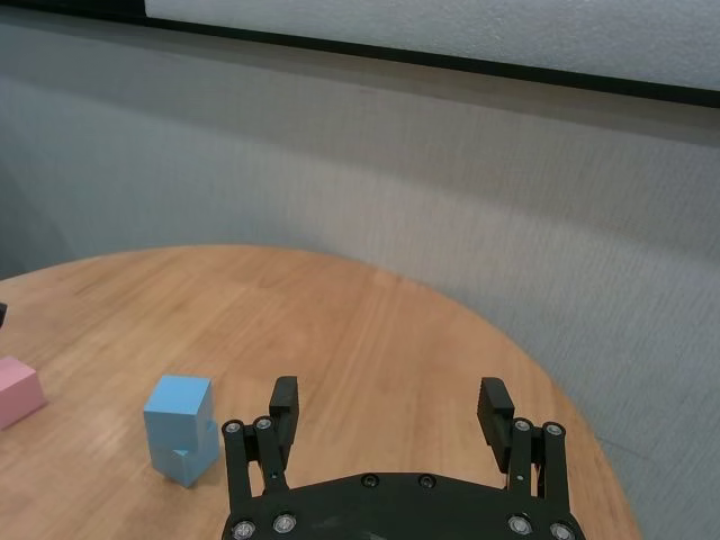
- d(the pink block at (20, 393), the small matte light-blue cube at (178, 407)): 13.5 centimetres.
